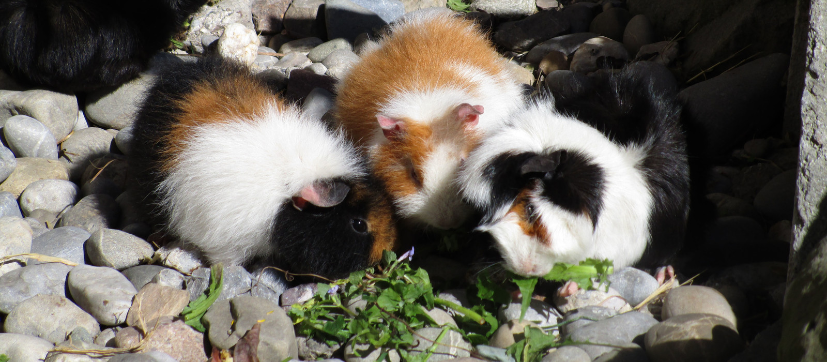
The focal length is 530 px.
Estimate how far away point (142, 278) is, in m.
2.707
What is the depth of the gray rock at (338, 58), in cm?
466.8
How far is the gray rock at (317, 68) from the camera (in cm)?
451.6
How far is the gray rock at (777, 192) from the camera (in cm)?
280.7
